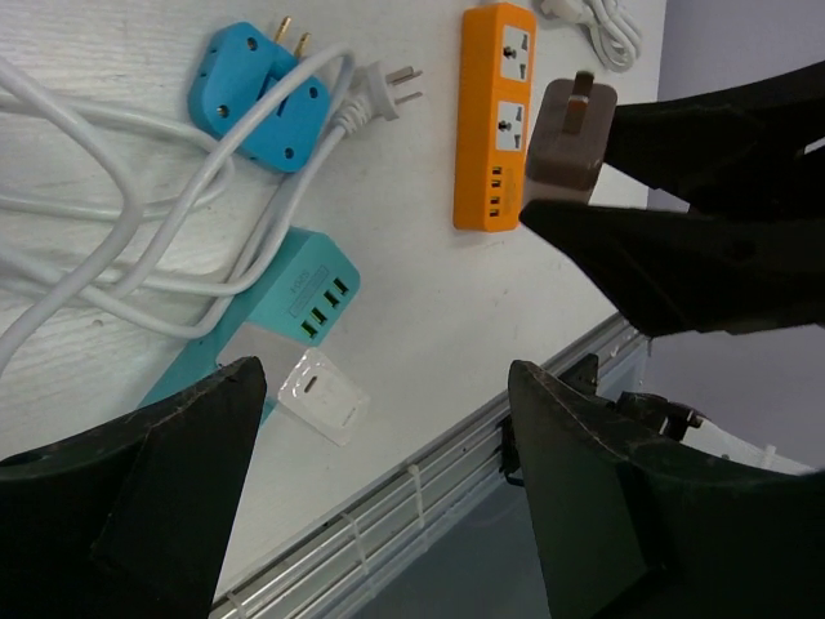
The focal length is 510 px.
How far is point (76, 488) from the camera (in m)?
0.066
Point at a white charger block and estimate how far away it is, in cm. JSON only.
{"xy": [304, 381], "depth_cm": 22.1}
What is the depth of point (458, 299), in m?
0.429
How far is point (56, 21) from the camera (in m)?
0.200
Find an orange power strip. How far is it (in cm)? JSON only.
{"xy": [496, 31], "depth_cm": 34.3}
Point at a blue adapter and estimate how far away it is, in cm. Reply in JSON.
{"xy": [245, 63], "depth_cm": 24.1}
